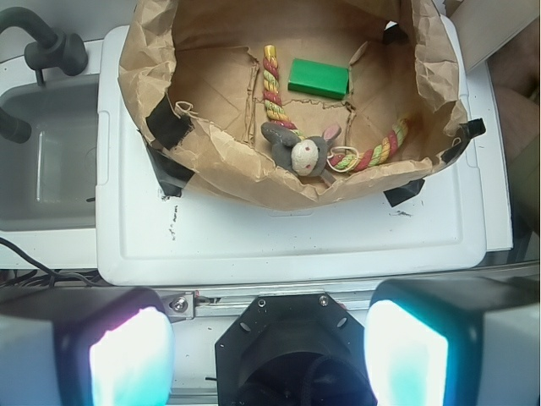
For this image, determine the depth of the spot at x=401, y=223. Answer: ~28.0 cm
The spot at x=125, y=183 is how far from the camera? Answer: ~29.0 cm
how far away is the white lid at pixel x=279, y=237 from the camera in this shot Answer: ~28.2 cm
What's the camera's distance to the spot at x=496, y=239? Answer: ~27.6 cm
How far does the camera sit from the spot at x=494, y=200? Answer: ~28.1 cm
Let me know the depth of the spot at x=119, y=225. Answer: ~28.6 cm
